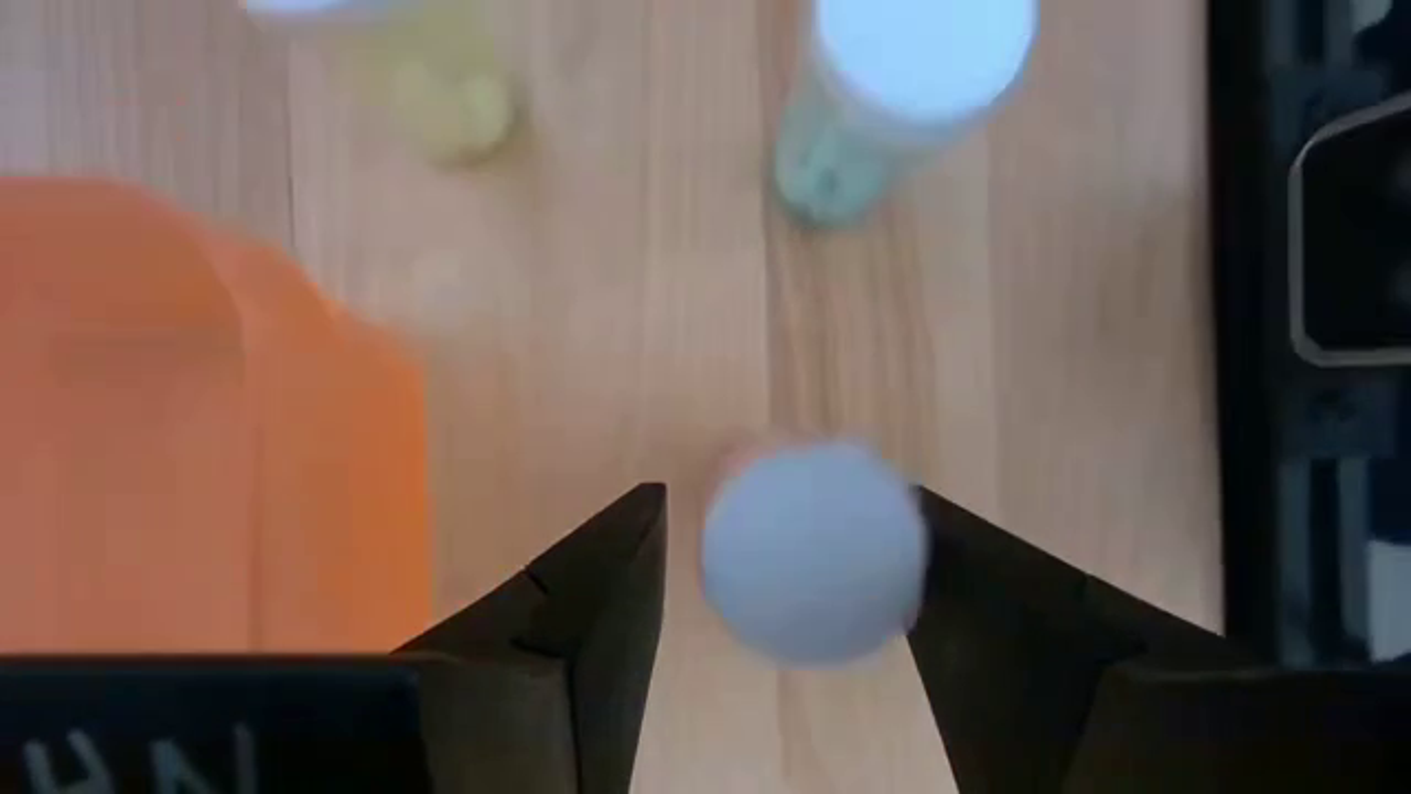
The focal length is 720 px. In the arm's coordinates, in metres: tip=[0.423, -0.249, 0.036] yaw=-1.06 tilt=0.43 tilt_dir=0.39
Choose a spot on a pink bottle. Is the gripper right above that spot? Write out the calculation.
Pink bottle: at (814, 554)
Spot straight below the gripper: (777, 529)
Offset right in the image: about 0.002 m
Offset up in the image: about -0.001 m
Image right, in the arm's axes = (cos(yaw), sin(yaw)) = (cos(-1.06), sin(-1.06)) = (0.489, -0.872)
Image up, in the arm's axes = (-sin(yaw), cos(yaw)) = (0.872, 0.489)
Move = offset right * image right + offset up * image up = 0.002 * (0.489, -0.872) + (-0.001) * (0.872, 0.489) = (0.000, -0.002) m
Goal = tip + move = (0.423, -0.249) + (0.000, -0.002) = (0.423, -0.251) m
Length of the move = sqrt(0.000^2 + (-0.002)^2) = 0.002 m
Lined up (within 0.02 m)? 0.002 < 0.02, so yes
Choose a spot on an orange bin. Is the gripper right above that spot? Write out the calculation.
Orange bin: at (201, 420)
Spot straight below the gripper: (777, 529)
Offset right in the image: about -0.111 m
Offset up in the image: about 0.019 m
Image right, in the arm's axes = (cos(yaw), sin(yaw)) = (cos(-1.06), sin(-1.06)) = (0.489, -0.872)
Image up, in the arm's axes = (-sin(yaw), cos(yaw)) = (0.872, 0.489)
Move = offset right * image right + offset up * image up = -0.111 * (0.489, -0.872) + 0.019 * (0.872, 0.489) = (-0.038, 0.106) m
Goal = tip + move = (0.423, -0.249) + (-0.038, 0.106) = (0.385, -0.143) m
Length of the move = sqrt((-0.038)^2 + 0.106^2) = 0.113 m
Lined up (within 0.02 m)? 0.113 >= 0.02, so no
